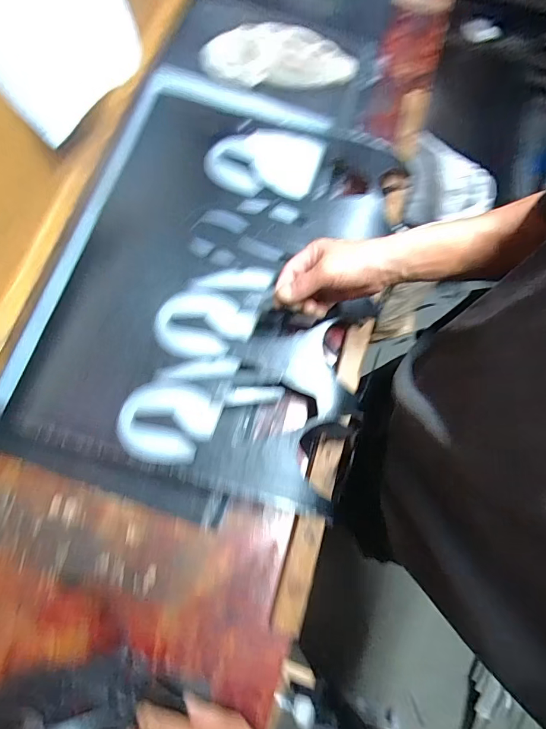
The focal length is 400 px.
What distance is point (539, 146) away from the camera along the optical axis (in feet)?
6.270

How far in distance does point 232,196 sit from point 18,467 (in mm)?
495

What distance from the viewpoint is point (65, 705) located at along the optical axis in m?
0.411

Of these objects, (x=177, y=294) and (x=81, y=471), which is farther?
(x=177, y=294)

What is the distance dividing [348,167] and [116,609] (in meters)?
0.718

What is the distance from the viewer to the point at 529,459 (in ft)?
0.817

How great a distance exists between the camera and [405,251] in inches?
17.55

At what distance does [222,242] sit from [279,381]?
0.740 ft

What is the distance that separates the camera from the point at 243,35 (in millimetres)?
728

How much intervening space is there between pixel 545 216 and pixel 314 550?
16.79 inches

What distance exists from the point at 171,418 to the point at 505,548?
1.221 ft

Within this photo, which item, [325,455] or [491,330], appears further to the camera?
[325,455]

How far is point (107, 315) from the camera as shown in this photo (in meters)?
0.551

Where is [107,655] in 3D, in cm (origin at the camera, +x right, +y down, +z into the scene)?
(-19.1, 33.3, 43.7)

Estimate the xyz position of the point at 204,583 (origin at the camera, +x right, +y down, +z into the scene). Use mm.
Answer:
(-86, 272, 481)

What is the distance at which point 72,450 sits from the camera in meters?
0.474

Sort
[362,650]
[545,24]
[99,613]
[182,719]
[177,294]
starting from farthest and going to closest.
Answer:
1. [545,24]
2. [362,650]
3. [177,294]
4. [99,613]
5. [182,719]

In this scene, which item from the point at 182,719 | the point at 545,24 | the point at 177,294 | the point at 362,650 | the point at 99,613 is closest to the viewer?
the point at 182,719

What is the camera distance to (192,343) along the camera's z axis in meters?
0.532

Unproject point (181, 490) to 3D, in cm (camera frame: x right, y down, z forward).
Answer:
(-11.4, 15.6, 48.2)

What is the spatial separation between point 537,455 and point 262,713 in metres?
0.430

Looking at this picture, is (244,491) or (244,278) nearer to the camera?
(244,491)

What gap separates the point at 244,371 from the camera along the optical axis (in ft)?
1.725
